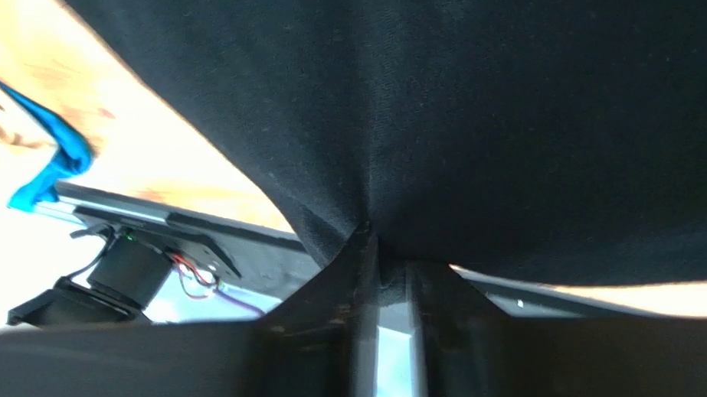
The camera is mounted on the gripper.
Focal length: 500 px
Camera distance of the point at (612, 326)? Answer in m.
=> 0.033 metres from the camera.
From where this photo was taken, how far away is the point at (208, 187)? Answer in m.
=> About 0.374 metres.
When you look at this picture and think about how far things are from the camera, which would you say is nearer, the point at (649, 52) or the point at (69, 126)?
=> Should be the point at (649, 52).
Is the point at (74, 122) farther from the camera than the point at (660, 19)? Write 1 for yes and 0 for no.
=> 1
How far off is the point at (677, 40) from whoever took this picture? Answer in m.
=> Its depth is about 0.114 metres.
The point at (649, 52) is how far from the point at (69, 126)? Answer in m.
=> Roughly 0.393 metres in a straight line.
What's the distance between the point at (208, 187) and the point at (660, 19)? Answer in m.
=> Around 0.320 metres, point to point.
